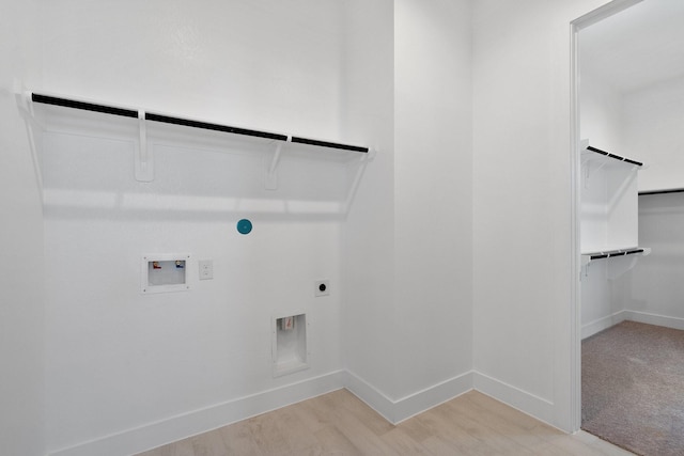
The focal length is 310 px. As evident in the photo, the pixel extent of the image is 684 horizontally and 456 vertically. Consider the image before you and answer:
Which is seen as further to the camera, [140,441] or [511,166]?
[511,166]

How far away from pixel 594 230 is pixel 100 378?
13.4ft

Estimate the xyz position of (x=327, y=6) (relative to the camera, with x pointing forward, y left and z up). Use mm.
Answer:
(2143, 101, 1549)

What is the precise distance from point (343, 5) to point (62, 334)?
2.59 metres

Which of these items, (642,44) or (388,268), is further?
(642,44)

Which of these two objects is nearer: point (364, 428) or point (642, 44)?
point (364, 428)

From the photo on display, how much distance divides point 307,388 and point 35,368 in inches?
53.7

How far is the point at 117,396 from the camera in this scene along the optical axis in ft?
4.90

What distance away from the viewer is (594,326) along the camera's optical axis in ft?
10.5

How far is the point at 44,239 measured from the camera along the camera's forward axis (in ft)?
4.45

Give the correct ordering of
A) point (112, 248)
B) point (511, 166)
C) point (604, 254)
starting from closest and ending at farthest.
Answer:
point (112, 248) → point (511, 166) → point (604, 254)

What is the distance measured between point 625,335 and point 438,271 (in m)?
2.65

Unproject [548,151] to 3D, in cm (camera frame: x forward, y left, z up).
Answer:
(173, -117, 44)

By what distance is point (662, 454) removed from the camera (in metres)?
1.47

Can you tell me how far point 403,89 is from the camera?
181 cm

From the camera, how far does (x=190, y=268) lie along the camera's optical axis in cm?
167

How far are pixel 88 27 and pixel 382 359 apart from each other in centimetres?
231

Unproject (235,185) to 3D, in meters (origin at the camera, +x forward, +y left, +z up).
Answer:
(1.80, 0.63, 0.25)

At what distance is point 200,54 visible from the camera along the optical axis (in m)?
1.71

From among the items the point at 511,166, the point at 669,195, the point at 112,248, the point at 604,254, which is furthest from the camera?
the point at 669,195

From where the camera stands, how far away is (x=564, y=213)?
166 cm

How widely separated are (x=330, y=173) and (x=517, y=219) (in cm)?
124

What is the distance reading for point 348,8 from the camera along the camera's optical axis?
7.11 feet
